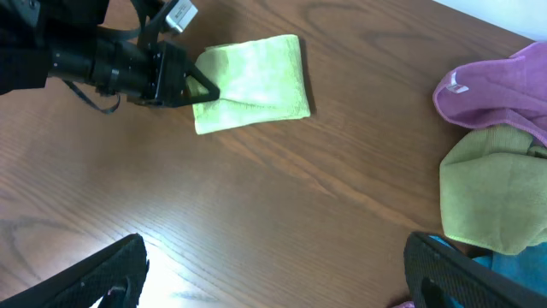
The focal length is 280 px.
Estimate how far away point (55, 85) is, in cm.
39.7
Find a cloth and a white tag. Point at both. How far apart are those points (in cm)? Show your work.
Cloth: pixel (253, 68), depth ≈ 38.7 cm
White tag: pixel (455, 88), depth ≈ 38.6 cm
Difference in the image plane ≈ 28.4 cm
Depth difference = 38.7 − 38.6 = 0.1 cm
Total distance = √(difference in the image plane² + depth difference²) = √(28.4² + 0.1²) = 28.4 cm
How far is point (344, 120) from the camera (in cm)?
39.5
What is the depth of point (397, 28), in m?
0.425
